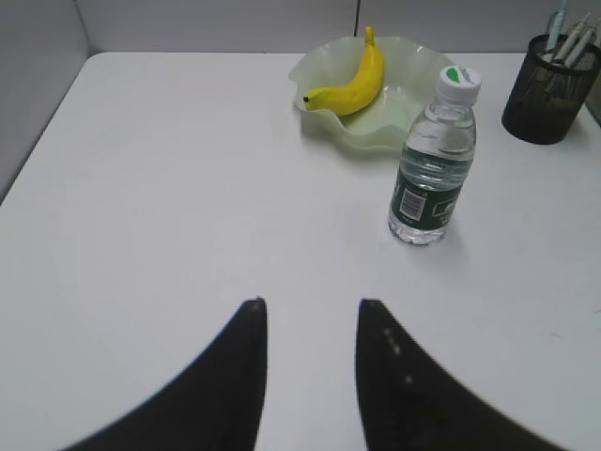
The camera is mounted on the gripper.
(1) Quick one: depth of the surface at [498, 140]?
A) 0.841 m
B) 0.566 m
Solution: B)
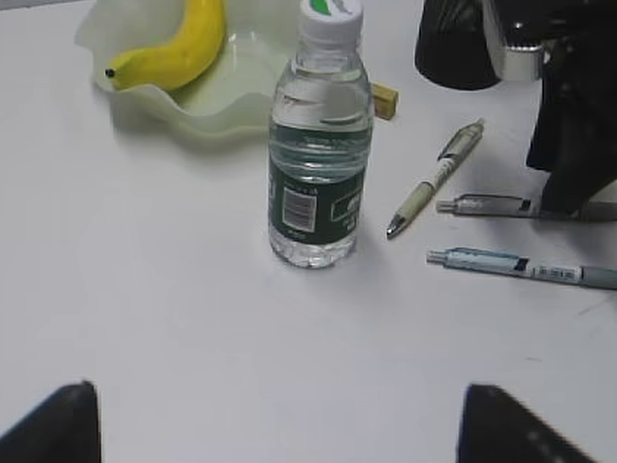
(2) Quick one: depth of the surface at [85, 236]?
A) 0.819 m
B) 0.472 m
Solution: B)
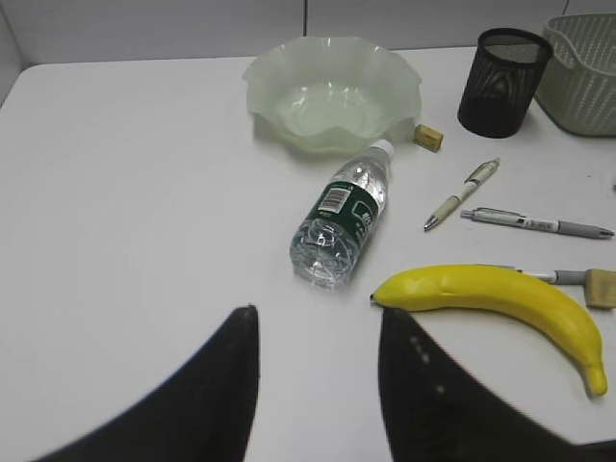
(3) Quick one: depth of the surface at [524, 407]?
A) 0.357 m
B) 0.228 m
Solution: A)
